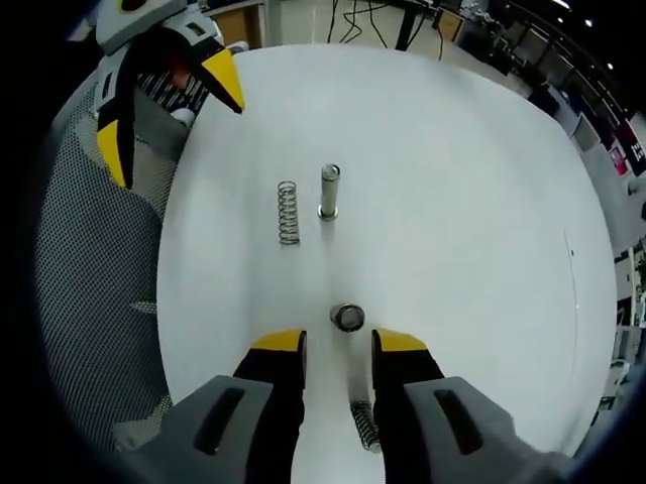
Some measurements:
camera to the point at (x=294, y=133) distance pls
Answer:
0.21 m
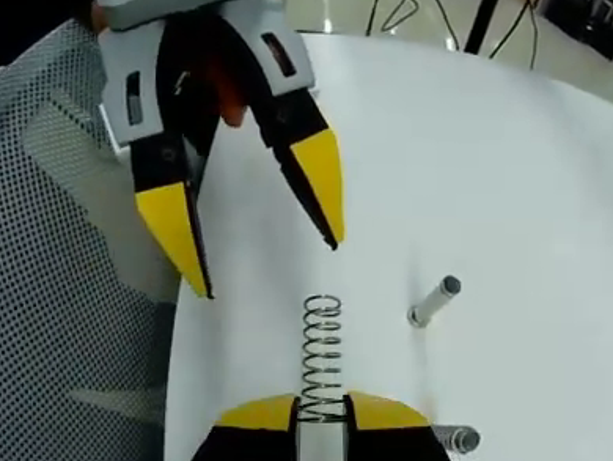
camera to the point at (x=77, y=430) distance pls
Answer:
0.14 m
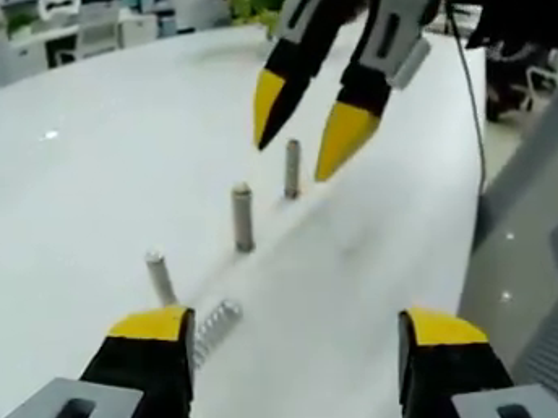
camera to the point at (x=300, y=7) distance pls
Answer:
0.18 m
